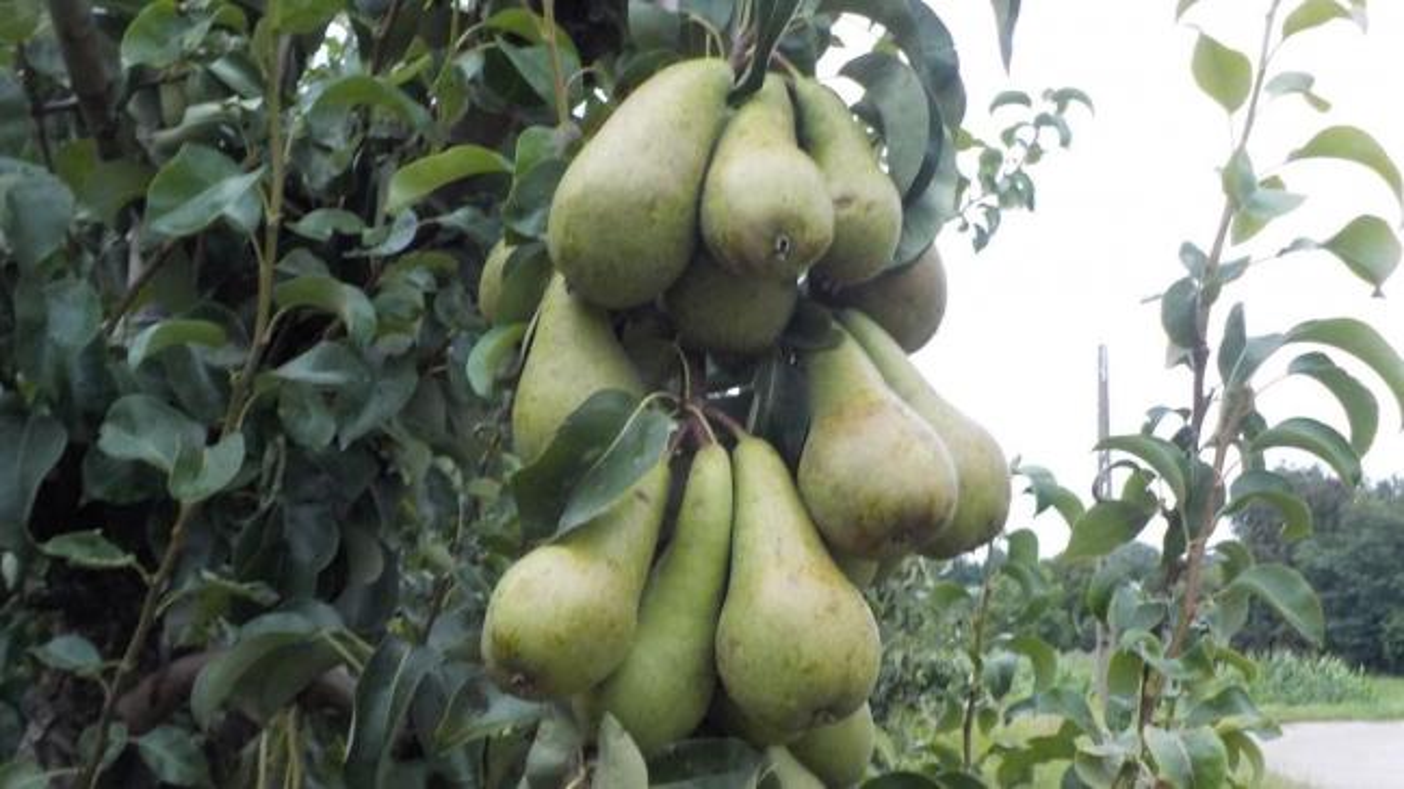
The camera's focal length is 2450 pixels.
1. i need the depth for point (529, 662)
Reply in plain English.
It's 942 mm away.
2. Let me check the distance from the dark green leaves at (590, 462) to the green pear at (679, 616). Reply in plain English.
Looks like 71 mm.
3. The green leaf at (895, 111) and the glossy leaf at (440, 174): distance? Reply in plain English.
Roughly 222 mm in a straight line.
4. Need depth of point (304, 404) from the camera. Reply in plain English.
It's about 1266 mm away.
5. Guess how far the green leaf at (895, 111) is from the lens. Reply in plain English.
It's about 1076 mm away.
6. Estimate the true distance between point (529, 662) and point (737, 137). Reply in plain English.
approx 238 mm
